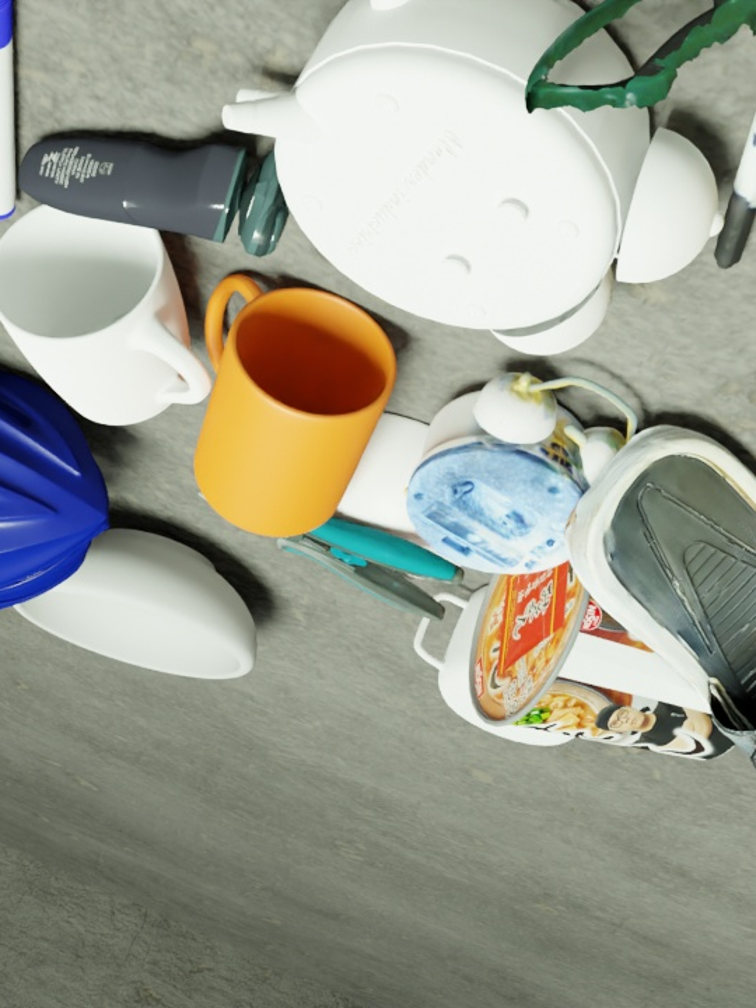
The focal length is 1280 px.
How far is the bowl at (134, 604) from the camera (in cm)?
90.5
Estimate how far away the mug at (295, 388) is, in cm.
61.6
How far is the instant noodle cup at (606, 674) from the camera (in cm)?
67.4
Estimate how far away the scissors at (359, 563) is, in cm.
67.6
